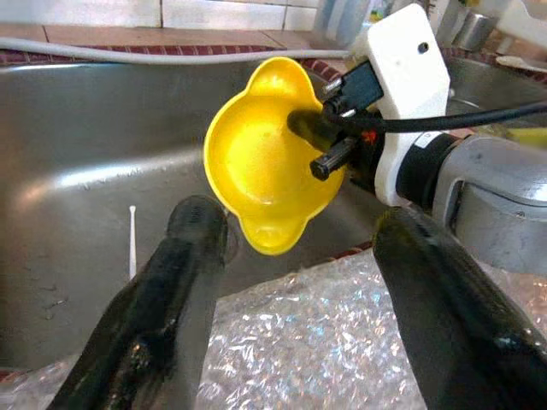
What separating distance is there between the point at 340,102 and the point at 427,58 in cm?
5.2

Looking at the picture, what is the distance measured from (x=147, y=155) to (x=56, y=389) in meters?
0.377

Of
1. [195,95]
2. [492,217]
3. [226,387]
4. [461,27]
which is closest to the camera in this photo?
[226,387]

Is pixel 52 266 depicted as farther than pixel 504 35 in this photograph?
No

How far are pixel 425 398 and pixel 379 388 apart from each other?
64 millimetres

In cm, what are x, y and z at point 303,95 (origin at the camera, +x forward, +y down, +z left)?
(25.8, -8.1, -2.2)

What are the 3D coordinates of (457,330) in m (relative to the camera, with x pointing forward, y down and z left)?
(0.063, 0.024, -0.034)

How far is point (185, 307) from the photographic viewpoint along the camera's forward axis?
63 mm

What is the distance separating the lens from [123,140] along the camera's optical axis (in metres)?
0.424

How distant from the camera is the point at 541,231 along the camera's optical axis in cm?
16.0

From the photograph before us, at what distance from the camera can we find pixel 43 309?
30.2 cm

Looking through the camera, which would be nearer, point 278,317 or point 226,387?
point 226,387

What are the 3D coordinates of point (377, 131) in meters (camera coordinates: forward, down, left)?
(0.177, -0.037, -0.053)

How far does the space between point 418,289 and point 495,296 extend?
0.016 m

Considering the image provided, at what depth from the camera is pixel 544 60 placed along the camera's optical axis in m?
0.667

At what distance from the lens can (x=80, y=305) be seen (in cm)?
31.7

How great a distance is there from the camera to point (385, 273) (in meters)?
0.097

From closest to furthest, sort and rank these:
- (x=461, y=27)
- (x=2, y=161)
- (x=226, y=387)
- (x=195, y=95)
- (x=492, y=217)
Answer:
1. (x=226, y=387)
2. (x=492, y=217)
3. (x=2, y=161)
4. (x=195, y=95)
5. (x=461, y=27)

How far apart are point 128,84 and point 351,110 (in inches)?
11.72

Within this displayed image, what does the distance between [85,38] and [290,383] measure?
41.6cm

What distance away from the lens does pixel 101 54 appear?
1.160ft

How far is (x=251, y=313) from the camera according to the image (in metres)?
0.143
